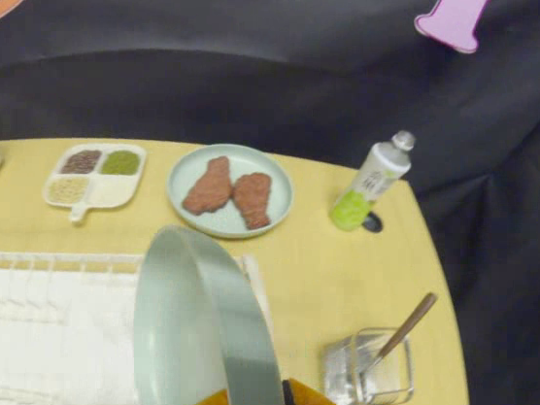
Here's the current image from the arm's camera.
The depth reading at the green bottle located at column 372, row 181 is 430 millimeters.
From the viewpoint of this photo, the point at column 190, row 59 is 523 millimeters away.
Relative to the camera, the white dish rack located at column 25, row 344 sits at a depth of 253 millimeters.
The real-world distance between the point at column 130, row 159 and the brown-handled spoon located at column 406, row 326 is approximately 531 millimeters.
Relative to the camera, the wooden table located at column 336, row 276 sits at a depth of 458 millimeters.
